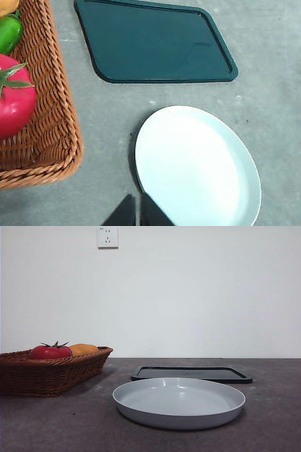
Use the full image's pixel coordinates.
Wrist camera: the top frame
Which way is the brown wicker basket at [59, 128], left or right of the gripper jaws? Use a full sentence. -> Horizontally, the brown wicker basket at [59, 128] is offset from the gripper to the left.
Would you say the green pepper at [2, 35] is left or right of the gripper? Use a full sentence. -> Measured against the claw, the green pepper at [2, 35] lies left.
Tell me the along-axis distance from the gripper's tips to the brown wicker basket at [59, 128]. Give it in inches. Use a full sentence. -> Projected onto the approach axis, the distance from the fingertips to the brown wicker basket at [59, 128] comes to 8.9 inches.
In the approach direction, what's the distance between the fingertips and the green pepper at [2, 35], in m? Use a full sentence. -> Depth-wise, along the approach, the green pepper at [2, 35] lies in front of the fingers by 0.300 meters.
